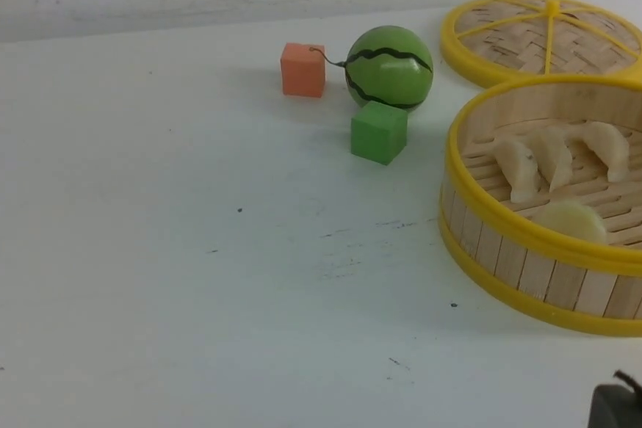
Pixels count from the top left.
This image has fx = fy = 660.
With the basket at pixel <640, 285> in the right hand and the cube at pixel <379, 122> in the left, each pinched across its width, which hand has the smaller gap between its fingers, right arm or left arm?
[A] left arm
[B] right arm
A
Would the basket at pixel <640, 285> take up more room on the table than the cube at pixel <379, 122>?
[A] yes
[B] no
A
